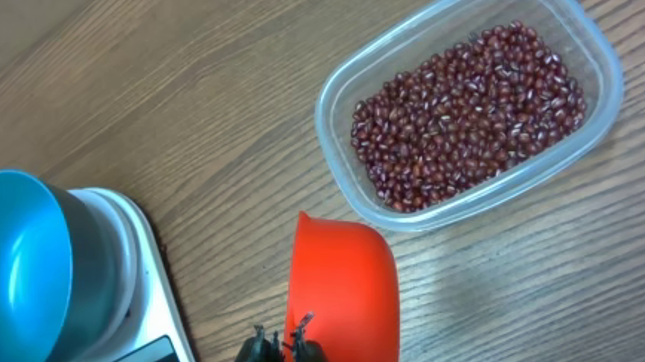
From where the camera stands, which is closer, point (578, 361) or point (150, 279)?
point (578, 361)

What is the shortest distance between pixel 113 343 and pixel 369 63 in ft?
0.986

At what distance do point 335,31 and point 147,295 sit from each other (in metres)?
0.263

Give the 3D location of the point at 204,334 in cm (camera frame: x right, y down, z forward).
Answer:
(-9.6, 12.4, 38.3)

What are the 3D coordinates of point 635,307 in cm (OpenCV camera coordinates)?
(18.1, 7.4, 28.7)

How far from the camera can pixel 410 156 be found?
11.96 inches

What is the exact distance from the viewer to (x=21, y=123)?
0.517 m

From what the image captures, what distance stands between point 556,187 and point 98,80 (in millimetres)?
428

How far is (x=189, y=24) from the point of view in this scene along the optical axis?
45.4 centimetres

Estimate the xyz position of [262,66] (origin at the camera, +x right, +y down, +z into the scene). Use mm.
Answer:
(-52, -99, 414)

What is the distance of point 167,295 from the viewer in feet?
1.255

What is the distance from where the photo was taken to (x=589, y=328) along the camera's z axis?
29.3cm

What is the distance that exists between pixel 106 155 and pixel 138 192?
6.0cm

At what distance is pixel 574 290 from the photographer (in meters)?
0.299

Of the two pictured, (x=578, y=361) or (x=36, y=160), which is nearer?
(x=578, y=361)

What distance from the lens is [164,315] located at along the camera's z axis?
1.229 ft

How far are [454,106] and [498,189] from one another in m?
0.067

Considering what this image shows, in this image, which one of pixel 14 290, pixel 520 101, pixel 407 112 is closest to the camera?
pixel 520 101

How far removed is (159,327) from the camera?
37.4cm

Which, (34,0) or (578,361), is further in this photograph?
(34,0)

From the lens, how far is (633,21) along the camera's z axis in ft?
1.044

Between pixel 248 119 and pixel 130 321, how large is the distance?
0.194 m

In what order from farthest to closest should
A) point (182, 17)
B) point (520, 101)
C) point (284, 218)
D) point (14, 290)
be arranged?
point (182, 17) > point (14, 290) > point (284, 218) > point (520, 101)
